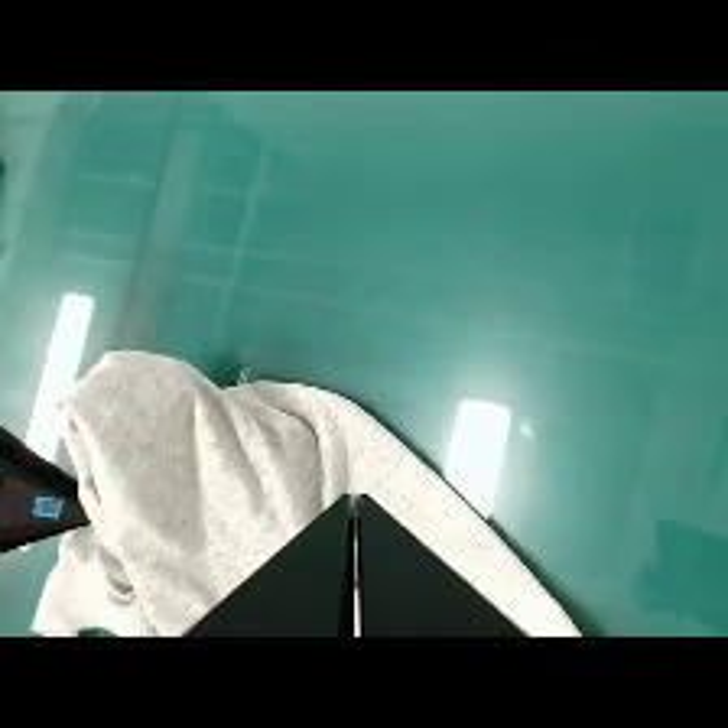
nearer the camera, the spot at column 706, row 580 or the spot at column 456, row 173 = the spot at column 706, row 580
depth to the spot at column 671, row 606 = 367 mm
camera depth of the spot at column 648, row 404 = 384 mm
